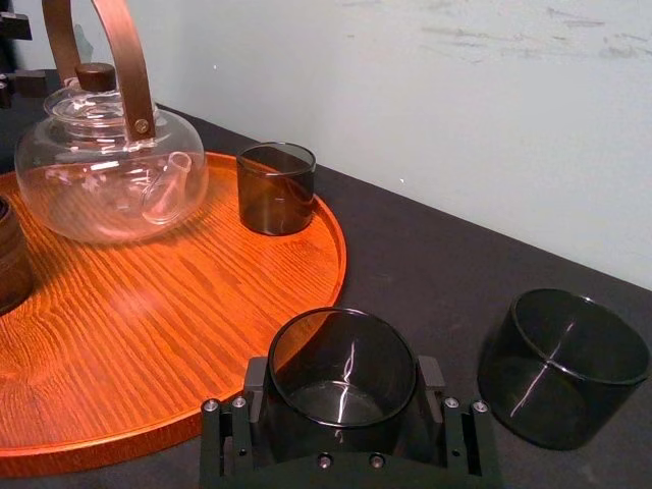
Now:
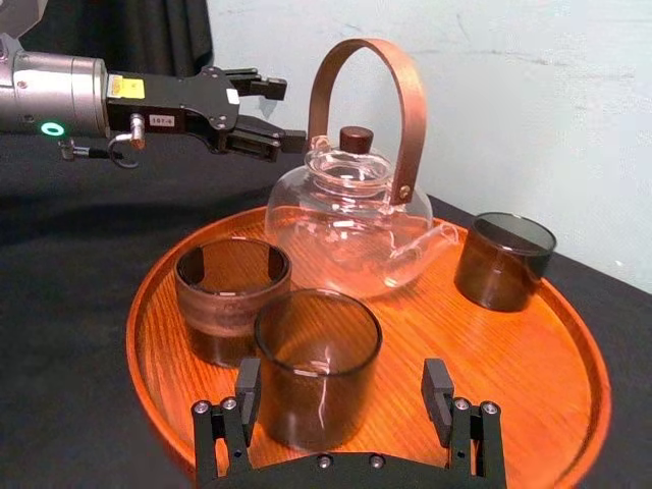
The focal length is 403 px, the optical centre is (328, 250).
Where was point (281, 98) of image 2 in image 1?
[29, 37]
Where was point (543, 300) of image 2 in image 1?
[318, 218]
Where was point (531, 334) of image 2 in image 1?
[300, 252]
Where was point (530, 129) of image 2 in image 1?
[315, 60]
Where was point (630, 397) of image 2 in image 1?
[372, 292]
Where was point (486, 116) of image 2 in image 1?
[278, 49]
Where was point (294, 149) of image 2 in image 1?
[34, 91]
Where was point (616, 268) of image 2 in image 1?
[401, 185]
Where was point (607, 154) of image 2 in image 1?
[377, 78]
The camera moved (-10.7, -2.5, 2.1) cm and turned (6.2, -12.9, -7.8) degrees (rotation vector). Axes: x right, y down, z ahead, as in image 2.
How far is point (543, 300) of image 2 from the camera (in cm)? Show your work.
Match in image 1: (318, 218)
Lens distortion: small
Without the rotation = (318, 218) rotated by (-6.2, 12.9, 7.8) degrees = (411, 267)
Disparity in x = 411 − 543 = -132 px
Pixels from centre = 411 − 328 = 83 px
Depth = (focal length × move right − pixels from centre × move ahead) ÷ disparity = (403 × (-10.7) − 83 × 2.1) ÷ (-132) = (-4312.1 − 174.3) ÷ (-132) = -4486.4 ÷ (-132) = 34.0 cm
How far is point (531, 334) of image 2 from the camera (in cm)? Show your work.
Match in image 1: (300, 252)
Lens distortion: small
Without the rotation = (300, 252) rotated by (-6.2, 12.9, 7.8) degrees = (388, 298)
Disparity in x = 388 − 531 = -143 px
Pixels from centre = 388 − 328 = 60 px
Depth = (focal length × move right − pixels from centre × move ahead) ÷ disparity = (403 × (-10.7) − 60 × 2.1) ÷ (-143) = (-4312.1 − 126) ÷ (-143) = -4438.1 ÷ (-143) = 31.0 cm
